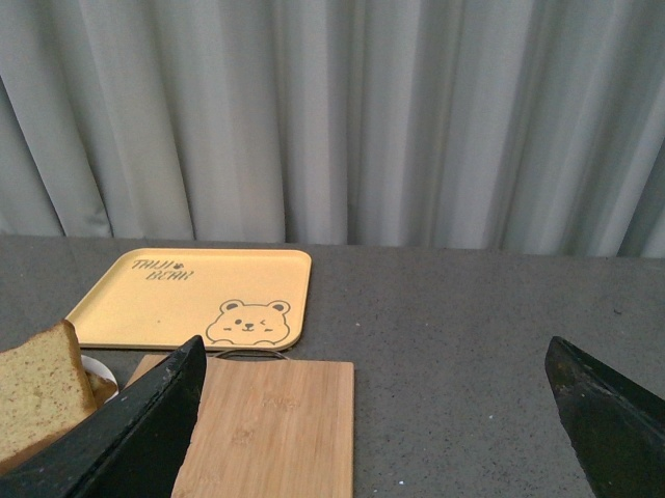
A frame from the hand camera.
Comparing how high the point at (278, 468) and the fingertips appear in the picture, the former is lower.
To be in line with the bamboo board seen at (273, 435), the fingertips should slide 6.3 cm left.
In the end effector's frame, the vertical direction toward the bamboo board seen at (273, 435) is down.
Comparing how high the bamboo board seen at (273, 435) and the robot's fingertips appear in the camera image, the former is lower.
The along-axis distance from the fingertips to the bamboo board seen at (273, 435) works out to 16.7 cm.
